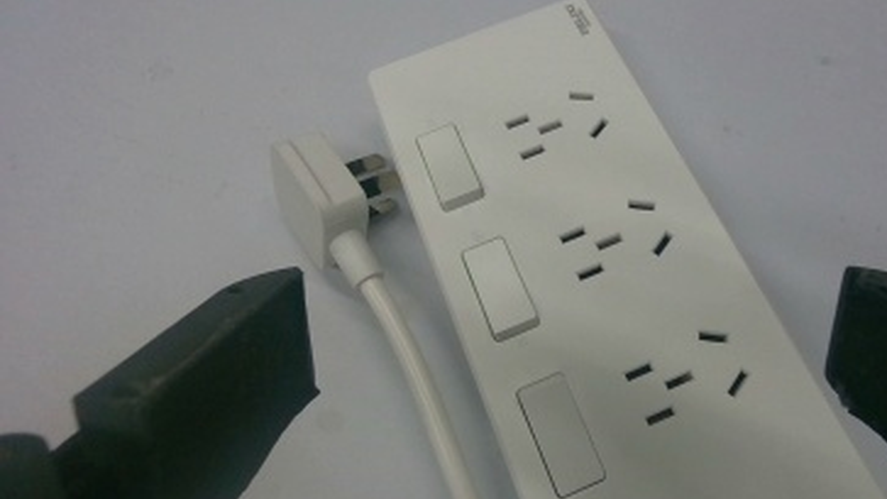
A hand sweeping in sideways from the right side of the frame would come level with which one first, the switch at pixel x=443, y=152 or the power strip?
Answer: The power strip.
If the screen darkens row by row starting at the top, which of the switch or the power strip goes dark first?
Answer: The switch.
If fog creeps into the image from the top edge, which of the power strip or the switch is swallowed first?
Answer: The switch.
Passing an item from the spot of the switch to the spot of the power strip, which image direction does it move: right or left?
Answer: Right.
